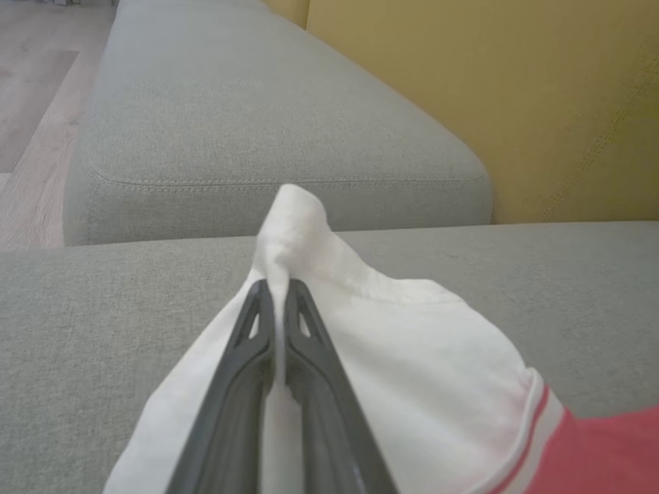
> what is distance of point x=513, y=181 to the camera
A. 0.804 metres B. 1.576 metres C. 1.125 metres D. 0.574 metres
D
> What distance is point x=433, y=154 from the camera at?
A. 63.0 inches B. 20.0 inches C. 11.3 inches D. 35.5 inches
B
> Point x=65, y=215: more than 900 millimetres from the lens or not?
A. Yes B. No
B
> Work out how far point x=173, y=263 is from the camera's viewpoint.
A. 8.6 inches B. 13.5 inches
A
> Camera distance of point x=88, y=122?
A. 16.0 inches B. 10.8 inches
A
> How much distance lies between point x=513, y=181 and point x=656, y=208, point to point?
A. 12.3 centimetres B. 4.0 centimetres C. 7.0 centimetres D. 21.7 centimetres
D
